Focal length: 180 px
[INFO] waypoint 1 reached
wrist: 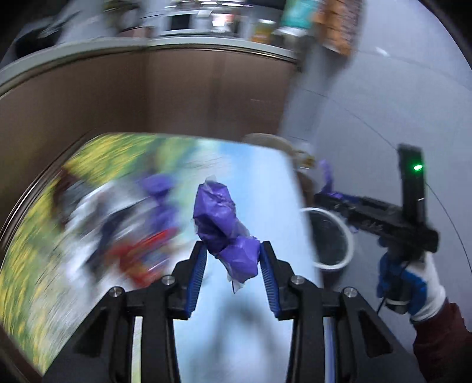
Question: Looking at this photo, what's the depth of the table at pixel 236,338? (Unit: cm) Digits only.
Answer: 15.1

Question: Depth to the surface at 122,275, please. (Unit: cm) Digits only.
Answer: 17.9

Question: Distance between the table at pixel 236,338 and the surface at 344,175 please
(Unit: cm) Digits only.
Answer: 68.3

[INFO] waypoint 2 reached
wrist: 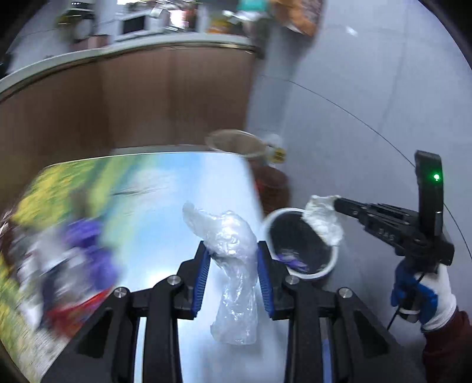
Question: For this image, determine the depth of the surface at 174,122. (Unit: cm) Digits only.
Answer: 98.7

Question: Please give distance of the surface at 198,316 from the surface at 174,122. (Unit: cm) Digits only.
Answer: 105.7

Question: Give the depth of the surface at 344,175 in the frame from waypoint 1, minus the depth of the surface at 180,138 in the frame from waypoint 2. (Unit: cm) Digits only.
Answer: -45.2

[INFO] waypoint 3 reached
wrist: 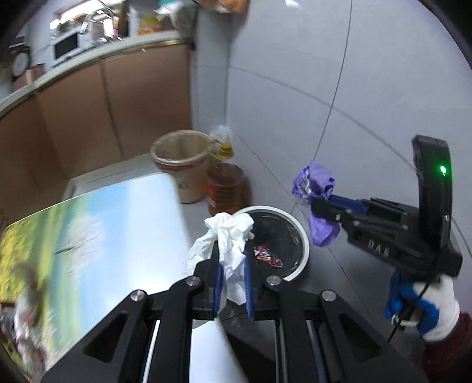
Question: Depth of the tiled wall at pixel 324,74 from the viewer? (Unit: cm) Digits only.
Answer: 27.3

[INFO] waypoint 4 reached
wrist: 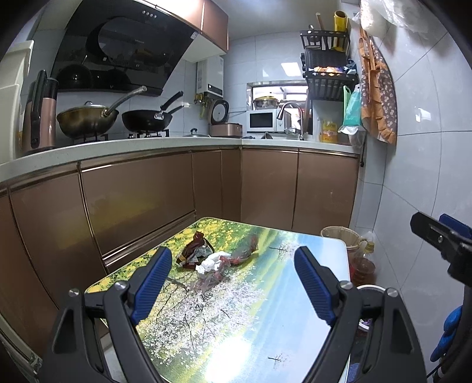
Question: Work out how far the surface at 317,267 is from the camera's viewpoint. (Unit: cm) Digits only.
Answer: 8.5

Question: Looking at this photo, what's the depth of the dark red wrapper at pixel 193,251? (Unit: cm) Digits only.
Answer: 45.0

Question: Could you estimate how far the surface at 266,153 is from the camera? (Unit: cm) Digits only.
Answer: 130.3

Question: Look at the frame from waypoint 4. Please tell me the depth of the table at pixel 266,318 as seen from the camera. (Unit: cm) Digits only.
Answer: 29.1

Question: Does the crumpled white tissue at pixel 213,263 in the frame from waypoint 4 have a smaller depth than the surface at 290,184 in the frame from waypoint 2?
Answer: Yep.

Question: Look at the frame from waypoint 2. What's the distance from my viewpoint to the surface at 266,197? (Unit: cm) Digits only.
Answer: 75.7

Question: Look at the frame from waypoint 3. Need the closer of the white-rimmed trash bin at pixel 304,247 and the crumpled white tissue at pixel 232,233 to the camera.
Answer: crumpled white tissue

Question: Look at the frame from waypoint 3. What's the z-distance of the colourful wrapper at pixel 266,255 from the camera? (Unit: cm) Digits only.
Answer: 60.3

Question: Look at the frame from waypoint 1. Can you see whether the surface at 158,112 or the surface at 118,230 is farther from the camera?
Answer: surface at 158,112

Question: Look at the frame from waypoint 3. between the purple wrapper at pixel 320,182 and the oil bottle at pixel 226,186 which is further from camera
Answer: oil bottle

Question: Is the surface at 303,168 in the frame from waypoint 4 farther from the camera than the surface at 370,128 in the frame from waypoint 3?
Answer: Yep.

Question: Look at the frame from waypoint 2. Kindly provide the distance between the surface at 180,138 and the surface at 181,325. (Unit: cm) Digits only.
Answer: 108.5

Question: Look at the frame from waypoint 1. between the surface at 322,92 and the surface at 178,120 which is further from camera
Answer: surface at 178,120

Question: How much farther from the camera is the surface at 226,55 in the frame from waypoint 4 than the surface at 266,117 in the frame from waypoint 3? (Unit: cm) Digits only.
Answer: 116.7

